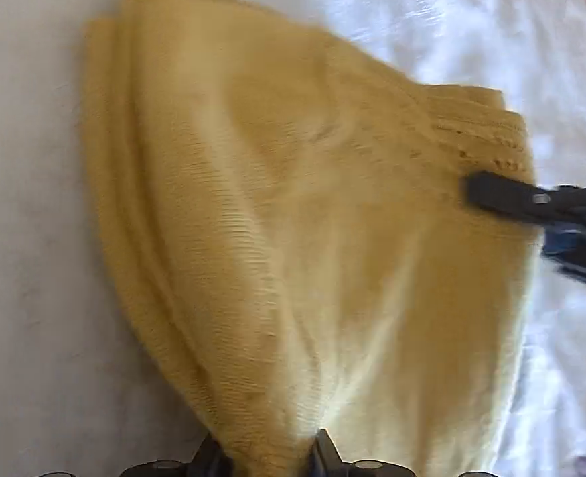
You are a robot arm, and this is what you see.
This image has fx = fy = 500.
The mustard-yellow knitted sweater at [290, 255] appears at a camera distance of 0.15 m.
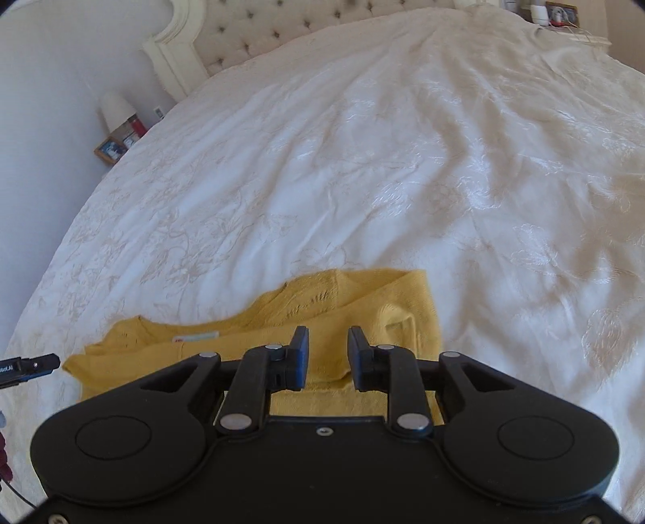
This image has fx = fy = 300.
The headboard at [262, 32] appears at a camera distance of 1.01 m.
